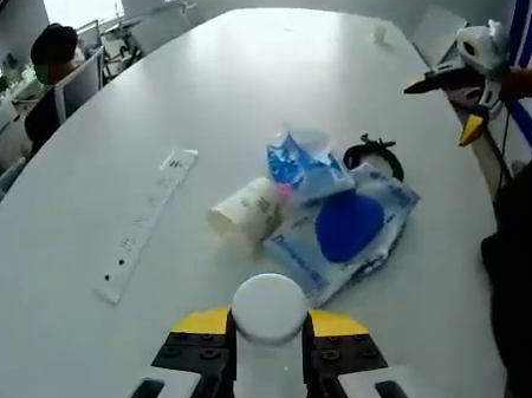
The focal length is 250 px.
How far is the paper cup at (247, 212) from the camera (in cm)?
30.7
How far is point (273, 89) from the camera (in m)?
0.599
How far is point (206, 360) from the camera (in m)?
0.065
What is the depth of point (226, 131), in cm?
50.4
